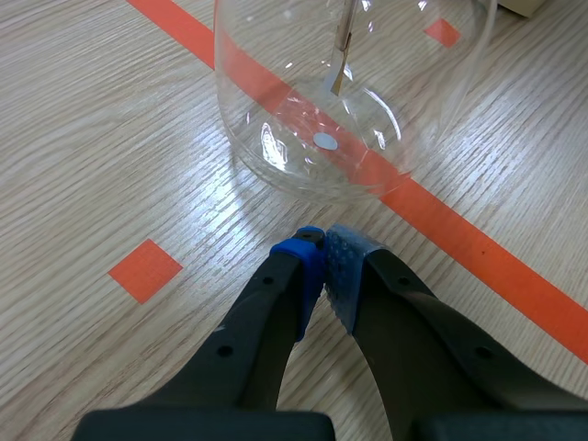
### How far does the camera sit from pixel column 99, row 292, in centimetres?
13.4

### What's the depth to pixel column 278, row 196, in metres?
0.157

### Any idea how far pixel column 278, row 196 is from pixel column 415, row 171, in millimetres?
65

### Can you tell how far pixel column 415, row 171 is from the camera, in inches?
6.6

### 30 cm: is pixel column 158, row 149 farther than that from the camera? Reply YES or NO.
NO

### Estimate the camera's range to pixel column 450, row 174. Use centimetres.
16.9

